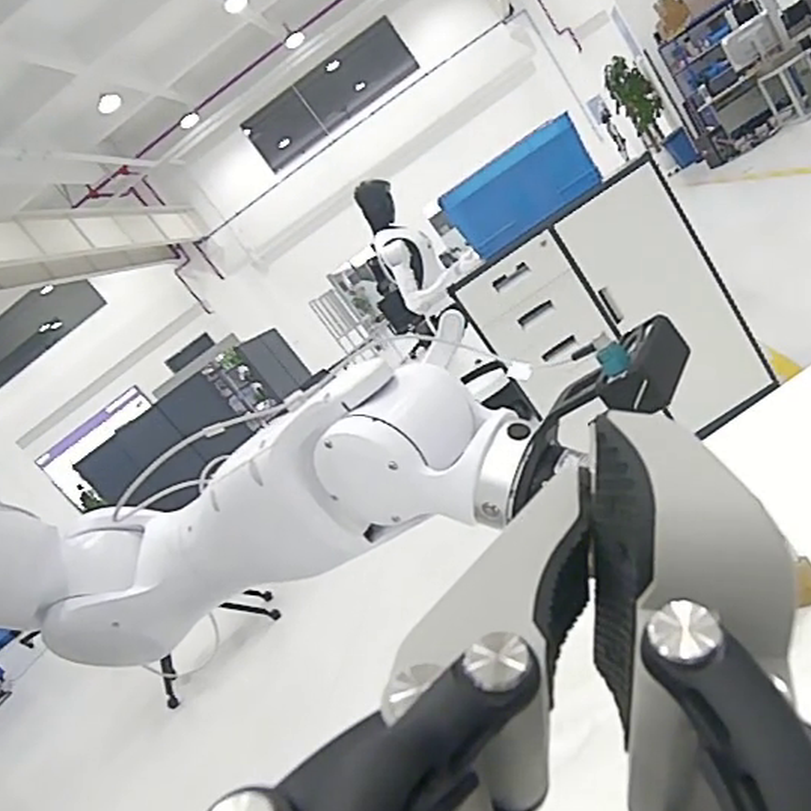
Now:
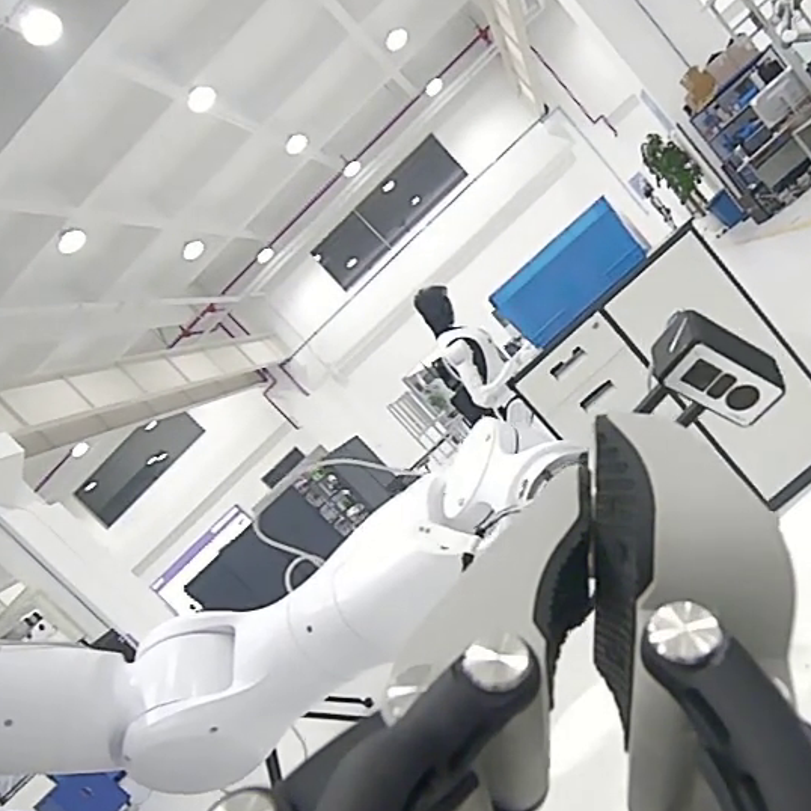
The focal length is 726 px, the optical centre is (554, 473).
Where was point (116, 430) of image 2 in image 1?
[8, 290]
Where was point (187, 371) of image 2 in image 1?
[92, 236]
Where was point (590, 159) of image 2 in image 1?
[550, 71]
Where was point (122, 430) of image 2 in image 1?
[15, 291]
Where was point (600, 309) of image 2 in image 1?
[549, 228]
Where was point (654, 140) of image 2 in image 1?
[619, 64]
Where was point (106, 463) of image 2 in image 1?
out of view
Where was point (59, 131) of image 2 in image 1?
out of view
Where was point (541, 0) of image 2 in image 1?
out of view
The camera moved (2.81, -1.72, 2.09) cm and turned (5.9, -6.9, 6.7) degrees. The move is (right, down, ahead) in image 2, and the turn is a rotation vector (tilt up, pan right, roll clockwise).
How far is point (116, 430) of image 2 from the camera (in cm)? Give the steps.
In image 1: (8, 290)
Lens distortion: too large to triangulate
Depth ≈ 580.0 cm
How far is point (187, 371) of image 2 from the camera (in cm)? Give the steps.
In image 1: (92, 236)
Lens distortion: too large to triangulate
Depth ≈ 604.4 cm
